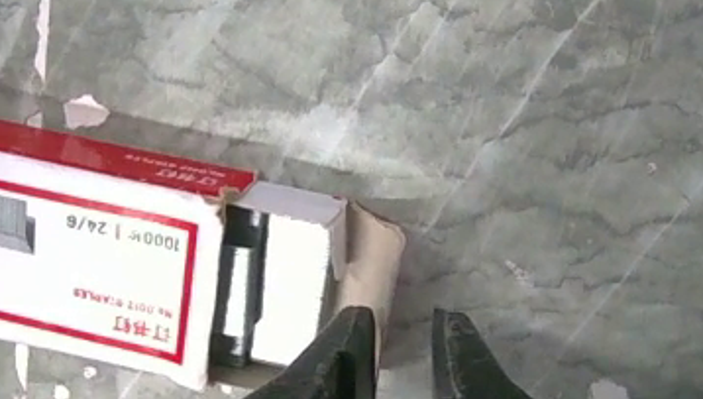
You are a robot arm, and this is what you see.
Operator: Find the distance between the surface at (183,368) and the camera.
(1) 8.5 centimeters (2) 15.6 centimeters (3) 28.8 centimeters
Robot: (2)
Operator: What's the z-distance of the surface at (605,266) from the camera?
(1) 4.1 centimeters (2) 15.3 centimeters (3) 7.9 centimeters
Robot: (2)
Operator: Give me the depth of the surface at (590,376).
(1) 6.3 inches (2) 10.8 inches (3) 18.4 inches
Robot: (1)
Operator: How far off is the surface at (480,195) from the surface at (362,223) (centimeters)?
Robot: 2.3 centimeters
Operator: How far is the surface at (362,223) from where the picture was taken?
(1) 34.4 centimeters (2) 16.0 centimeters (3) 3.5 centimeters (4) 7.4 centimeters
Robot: (2)
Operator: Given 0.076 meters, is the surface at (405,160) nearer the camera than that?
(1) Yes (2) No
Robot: (2)
